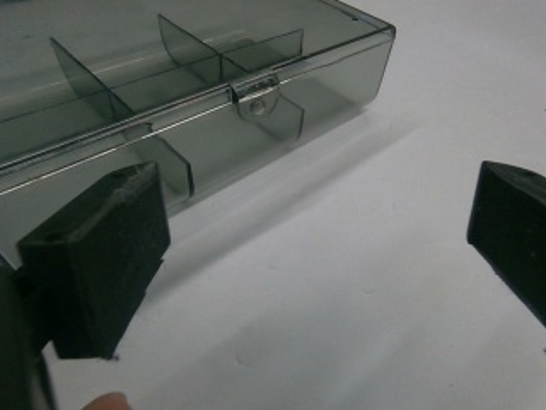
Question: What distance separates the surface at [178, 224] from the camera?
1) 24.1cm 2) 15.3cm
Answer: 2

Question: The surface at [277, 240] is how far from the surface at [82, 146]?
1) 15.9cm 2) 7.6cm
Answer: 2

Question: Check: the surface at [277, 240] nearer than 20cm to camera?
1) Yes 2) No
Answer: 1

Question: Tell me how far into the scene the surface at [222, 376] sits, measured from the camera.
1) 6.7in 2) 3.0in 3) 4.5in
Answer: 3

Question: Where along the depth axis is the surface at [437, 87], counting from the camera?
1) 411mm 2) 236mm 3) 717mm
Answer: 2

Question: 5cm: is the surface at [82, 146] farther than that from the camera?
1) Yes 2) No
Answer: 1

